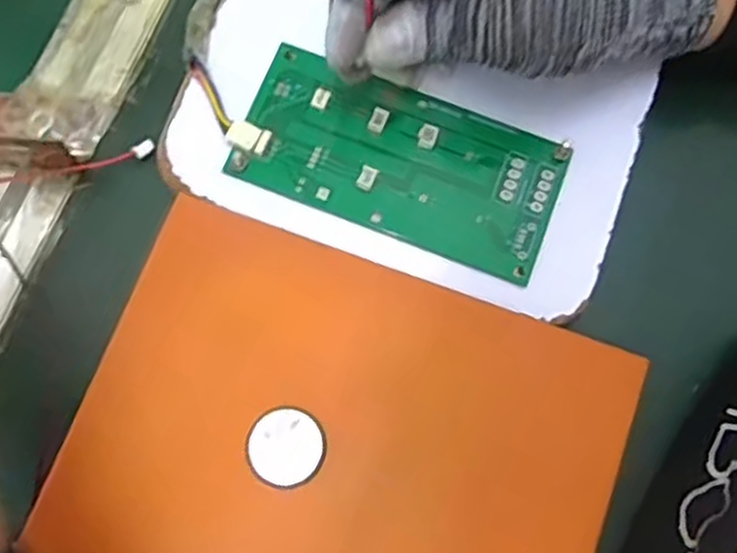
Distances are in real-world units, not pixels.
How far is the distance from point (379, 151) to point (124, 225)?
28.2cm

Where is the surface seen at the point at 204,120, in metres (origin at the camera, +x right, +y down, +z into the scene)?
(-0.070, -0.066, 0.324)

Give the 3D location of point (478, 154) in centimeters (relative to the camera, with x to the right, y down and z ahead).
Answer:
(4.7, -5.2, 32.2)

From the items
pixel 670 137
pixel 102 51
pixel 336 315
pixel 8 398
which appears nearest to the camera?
pixel 336 315

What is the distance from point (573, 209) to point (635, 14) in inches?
3.45

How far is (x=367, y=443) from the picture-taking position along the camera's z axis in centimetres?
29.2

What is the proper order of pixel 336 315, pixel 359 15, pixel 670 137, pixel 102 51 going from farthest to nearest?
pixel 670 137
pixel 102 51
pixel 336 315
pixel 359 15

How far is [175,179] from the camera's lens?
321mm

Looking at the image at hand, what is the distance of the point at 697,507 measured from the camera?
27.4cm

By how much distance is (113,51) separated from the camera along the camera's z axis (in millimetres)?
355

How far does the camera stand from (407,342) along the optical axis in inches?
11.82

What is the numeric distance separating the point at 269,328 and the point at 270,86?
0.107m

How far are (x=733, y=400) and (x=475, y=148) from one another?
14.1 centimetres

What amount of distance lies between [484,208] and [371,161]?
0.168ft

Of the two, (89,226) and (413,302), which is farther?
(89,226)

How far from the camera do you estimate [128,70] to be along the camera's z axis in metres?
0.353

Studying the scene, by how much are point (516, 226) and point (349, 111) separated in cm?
8.6

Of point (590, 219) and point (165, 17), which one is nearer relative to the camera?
point (590, 219)

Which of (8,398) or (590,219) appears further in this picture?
(8,398)

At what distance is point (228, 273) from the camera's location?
30.7 cm

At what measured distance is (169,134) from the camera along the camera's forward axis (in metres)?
0.324

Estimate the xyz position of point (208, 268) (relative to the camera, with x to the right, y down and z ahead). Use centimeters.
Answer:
(-6.5, -0.3, 30.7)

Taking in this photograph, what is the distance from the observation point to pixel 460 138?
323 mm
